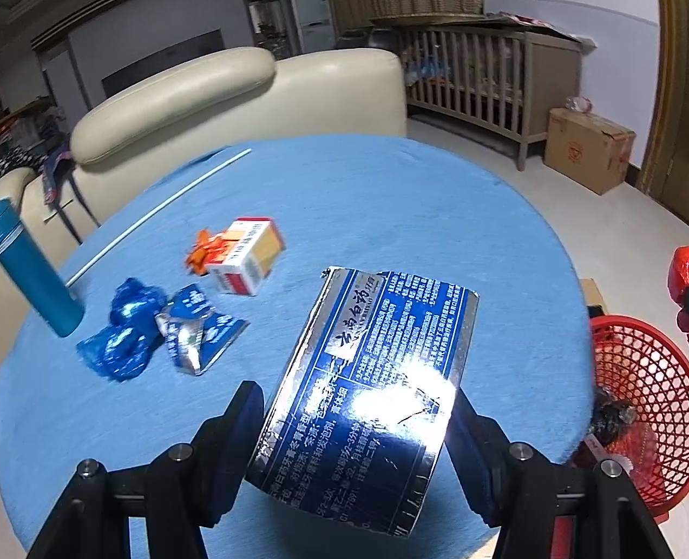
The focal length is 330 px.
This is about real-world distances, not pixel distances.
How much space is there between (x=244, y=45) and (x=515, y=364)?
4.853m

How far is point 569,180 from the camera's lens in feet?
5.228

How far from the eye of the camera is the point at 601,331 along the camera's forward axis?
1.006 feet

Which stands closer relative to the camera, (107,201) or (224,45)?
(107,201)

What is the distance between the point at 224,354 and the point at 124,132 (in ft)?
2.003

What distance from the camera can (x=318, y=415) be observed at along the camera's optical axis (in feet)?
0.311

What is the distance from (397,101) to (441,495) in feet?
3.098

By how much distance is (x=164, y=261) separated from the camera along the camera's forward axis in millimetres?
434

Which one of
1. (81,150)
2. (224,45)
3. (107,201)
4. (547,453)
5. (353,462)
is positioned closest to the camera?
(353,462)

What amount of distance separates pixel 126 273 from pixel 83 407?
0.759 ft

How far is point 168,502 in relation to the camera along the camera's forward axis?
0.052 meters

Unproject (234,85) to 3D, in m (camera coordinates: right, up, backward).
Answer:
(-0.247, 0.443, -0.631)

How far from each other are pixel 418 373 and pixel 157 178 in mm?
804

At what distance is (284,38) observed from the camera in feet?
12.281

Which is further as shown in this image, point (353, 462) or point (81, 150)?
point (81, 150)

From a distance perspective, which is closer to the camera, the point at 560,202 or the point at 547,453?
the point at 547,453

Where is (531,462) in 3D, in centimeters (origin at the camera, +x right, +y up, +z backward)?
(4.7, -4.5, -6.4)

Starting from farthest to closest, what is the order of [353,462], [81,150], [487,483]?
[81,150] > [353,462] > [487,483]

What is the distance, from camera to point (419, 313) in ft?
0.373

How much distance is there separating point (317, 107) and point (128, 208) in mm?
513

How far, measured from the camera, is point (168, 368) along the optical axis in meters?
0.292

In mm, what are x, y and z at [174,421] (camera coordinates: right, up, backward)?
(-151, -124, -247)

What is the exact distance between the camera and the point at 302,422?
0.308 feet
